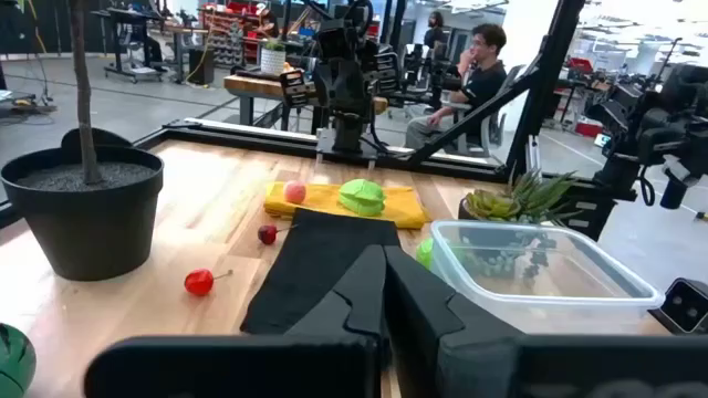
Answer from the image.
Relative to the gripper in the camera image, which side does the red berry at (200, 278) occupy, right or left?
Answer: left
Reading the photo right to left like a line of Arabic text, do you come to the red berry after or before the photo's centre?
Answer: after
